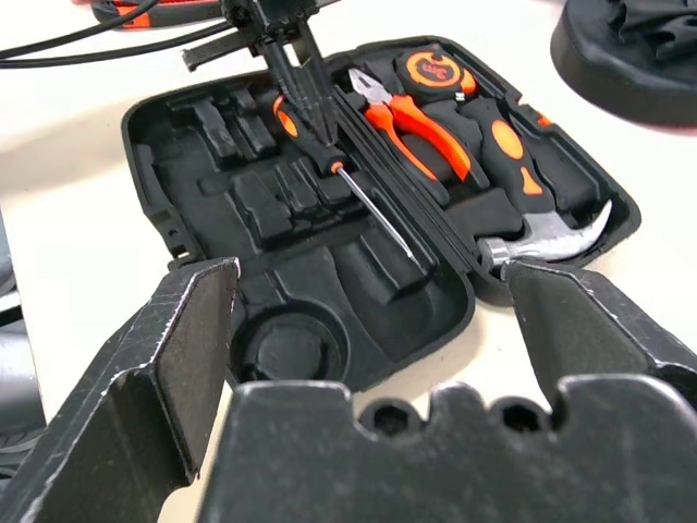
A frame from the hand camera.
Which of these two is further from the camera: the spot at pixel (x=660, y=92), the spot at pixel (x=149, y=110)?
the spot at pixel (x=660, y=92)
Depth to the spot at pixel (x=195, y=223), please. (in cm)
27.1 cm
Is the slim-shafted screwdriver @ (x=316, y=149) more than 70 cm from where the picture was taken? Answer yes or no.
no
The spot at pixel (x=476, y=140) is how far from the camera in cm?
31.4 cm
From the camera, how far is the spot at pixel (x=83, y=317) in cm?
23.5 cm
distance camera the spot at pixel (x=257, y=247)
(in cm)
26.4 cm
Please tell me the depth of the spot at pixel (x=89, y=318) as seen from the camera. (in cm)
23.5 cm
